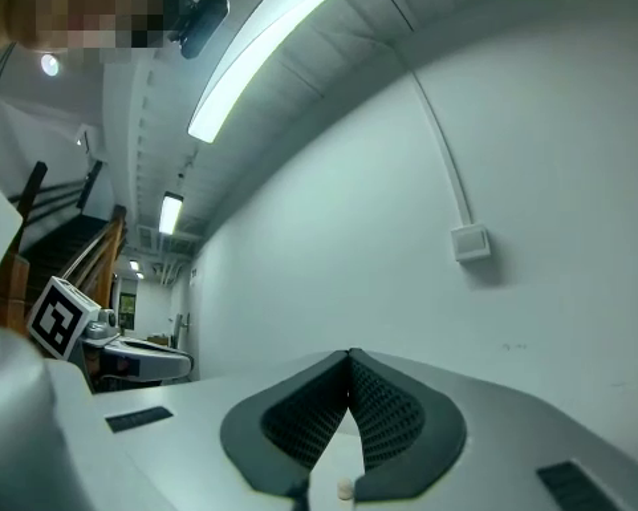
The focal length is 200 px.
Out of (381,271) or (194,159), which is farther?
(194,159)

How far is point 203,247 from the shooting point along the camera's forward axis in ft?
9.751

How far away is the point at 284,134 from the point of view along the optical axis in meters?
1.496

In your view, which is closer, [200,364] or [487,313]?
[487,313]

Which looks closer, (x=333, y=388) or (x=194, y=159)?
(x=333, y=388)

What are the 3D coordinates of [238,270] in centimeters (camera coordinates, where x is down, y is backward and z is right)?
(11.9, -161.9, -66.3)

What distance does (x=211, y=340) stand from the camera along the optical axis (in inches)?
78.32

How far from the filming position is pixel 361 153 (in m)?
0.803

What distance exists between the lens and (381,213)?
2.215 feet

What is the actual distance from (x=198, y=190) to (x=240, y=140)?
1.089 metres

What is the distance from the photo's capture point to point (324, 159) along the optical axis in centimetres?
99.9

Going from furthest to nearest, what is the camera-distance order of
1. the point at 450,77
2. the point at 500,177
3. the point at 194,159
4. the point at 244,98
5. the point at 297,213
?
1. the point at 194,159
2. the point at 244,98
3. the point at 297,213
4. the point at 450,77
5. the point at 500,177

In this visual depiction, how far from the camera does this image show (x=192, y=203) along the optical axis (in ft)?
8.467

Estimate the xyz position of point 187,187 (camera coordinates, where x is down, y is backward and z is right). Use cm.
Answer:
(-81.1, -222.5, -162.2)

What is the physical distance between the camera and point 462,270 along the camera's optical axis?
1.460 ft

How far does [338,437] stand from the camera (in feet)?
1.790

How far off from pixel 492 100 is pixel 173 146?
233.3 centimetres

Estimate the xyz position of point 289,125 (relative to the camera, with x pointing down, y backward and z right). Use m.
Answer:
(-1.042, -1.465, -0.258)

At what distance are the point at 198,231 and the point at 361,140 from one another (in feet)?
10.522

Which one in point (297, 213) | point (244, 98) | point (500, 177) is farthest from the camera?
point (244, 98)

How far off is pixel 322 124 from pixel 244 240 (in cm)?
105.6

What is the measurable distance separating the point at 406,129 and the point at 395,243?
45.4cm

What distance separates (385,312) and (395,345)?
108 mm
